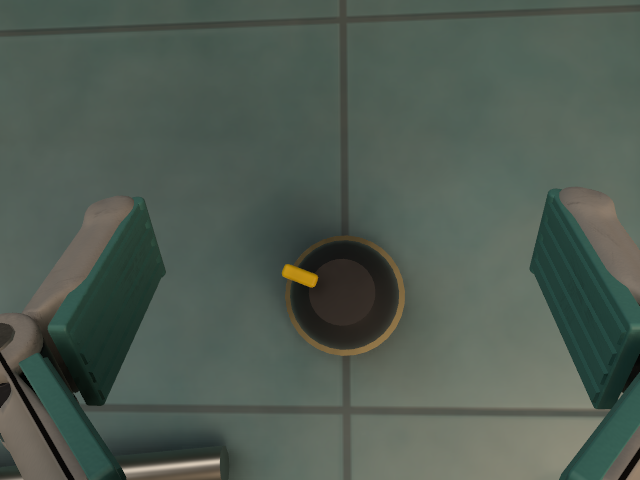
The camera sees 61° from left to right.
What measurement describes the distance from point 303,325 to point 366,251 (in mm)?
39

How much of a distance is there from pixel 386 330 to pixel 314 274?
0.056 metres

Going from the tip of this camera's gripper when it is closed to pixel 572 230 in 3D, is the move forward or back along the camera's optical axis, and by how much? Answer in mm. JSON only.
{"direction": "back", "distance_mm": 23}

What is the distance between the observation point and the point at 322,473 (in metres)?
0.231

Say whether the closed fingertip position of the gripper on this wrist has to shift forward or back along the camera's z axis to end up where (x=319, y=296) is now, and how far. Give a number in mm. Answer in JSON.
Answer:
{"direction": "forward", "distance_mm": 58}

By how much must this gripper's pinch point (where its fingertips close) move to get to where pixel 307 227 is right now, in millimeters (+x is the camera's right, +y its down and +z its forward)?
(-11, -3, 108)

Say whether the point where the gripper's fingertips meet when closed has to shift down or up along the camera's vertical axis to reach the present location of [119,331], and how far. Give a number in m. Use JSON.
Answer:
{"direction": "down", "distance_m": 0.022}

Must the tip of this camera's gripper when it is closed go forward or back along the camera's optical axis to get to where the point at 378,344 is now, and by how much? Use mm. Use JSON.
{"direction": "forward", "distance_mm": 94}

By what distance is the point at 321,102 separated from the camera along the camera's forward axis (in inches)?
9.90

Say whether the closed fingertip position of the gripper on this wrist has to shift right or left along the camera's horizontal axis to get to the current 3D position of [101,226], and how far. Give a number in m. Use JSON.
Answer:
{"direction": "left", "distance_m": 0.055}

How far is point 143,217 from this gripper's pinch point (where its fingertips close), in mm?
49

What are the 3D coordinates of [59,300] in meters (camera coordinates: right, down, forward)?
(-0.050, 0.012, 0.103)

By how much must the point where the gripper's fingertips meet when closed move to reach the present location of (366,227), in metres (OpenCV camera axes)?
(0.015, -0.003, 0.106)

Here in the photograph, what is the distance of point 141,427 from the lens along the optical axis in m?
0.238

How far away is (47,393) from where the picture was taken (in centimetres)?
8.6

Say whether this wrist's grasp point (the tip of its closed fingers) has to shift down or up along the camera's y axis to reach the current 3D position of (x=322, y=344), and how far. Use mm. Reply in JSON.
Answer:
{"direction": "down", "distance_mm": 46}

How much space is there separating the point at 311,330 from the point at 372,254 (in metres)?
0.037

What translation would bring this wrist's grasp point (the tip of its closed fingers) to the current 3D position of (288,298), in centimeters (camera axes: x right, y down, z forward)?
(-1.9, 2.8, 9.9)

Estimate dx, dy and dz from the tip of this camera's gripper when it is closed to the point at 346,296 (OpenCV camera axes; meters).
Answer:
(0.004, 0.023, 0.057)

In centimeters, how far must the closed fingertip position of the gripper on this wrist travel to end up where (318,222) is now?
10.9
